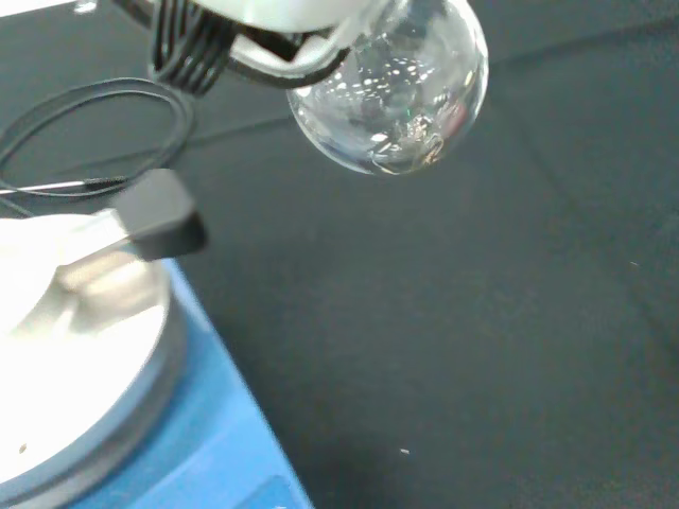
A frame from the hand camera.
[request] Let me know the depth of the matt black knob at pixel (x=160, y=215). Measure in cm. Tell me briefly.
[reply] Roughly 25.9cm from the viewpoint.
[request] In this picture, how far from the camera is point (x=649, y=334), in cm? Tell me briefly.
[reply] 33.6cm, roughly.
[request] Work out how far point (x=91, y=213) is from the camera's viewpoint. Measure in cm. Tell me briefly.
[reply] Depth: 45.8cm.
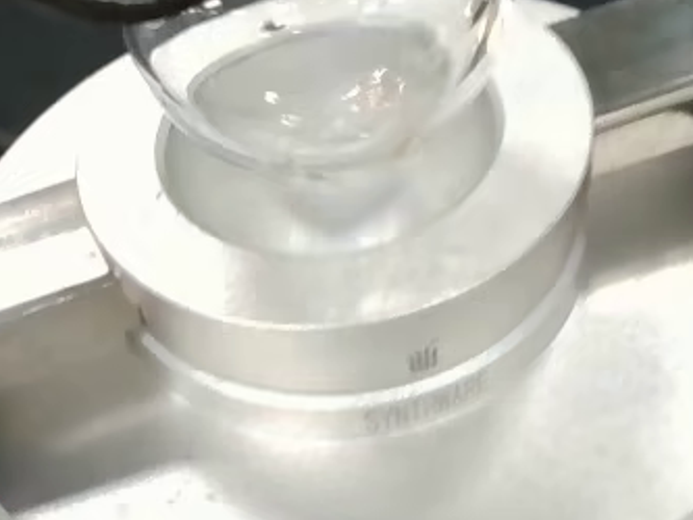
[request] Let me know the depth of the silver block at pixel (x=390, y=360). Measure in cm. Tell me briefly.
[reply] Roughly 18.0cm from the viewpoint.
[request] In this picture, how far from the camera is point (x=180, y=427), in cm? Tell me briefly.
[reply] 19.1cm, roughly.
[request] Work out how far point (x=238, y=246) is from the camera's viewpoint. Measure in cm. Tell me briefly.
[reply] Depth: 18.2cm.
